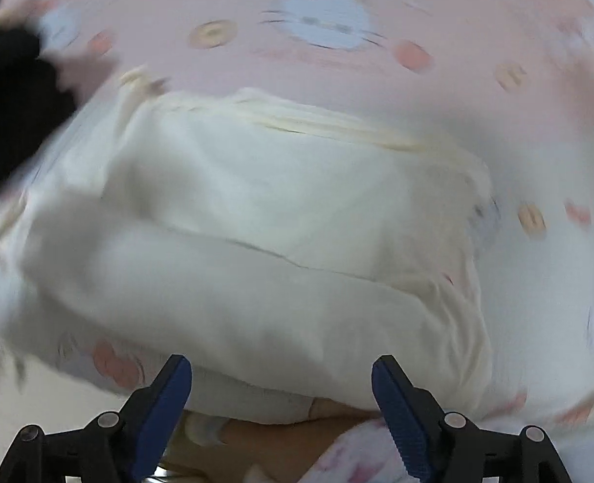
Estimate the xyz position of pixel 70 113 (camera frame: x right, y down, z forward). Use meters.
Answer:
(-0.356, -0.216, 0.349)

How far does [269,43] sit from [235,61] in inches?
2.41

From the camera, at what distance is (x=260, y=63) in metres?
0.40

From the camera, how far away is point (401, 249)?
0.29m

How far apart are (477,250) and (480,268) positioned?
0.02 m

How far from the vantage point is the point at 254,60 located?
1.308 feet

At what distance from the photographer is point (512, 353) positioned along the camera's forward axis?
0.26 m

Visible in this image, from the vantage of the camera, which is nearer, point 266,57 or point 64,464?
point 64,464

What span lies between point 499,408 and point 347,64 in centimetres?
49.4

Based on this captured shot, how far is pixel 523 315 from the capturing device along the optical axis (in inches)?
11.24

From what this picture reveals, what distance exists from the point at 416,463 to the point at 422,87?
46.3 centimetres

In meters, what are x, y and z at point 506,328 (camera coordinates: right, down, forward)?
(0.247, 0.094, 0.278)

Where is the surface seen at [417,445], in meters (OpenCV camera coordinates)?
(0.035, 0.057, 0.066)

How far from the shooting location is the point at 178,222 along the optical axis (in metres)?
0.29

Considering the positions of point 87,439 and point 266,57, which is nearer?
point 87,439

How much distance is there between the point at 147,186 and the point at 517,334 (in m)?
0.47

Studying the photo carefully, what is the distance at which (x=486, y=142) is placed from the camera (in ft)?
1.19

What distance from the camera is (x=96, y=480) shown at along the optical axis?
38 mm

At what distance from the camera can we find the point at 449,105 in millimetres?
376

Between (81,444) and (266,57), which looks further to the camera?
(266,57)
